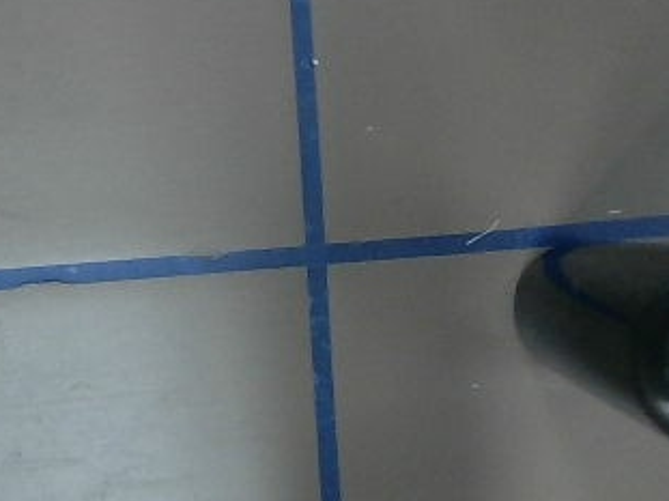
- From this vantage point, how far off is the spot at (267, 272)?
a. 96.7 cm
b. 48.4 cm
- b.
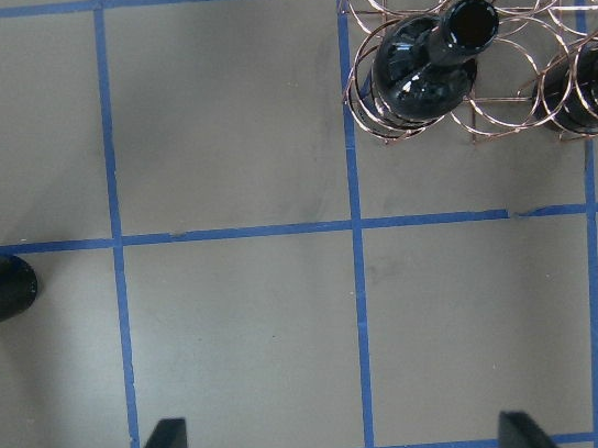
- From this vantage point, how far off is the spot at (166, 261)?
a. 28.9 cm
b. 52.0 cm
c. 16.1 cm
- b.
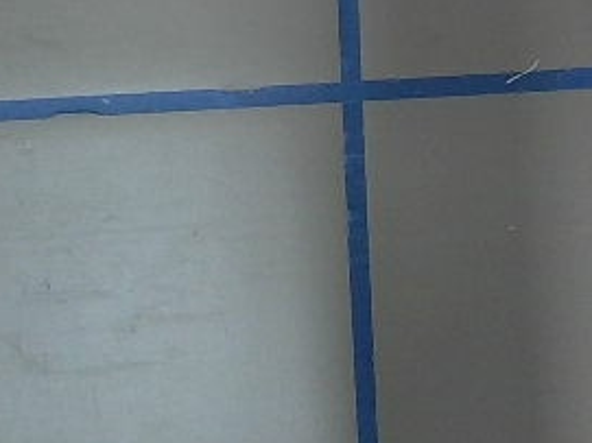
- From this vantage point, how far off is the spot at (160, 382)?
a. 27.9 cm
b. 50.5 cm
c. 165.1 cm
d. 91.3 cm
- b.
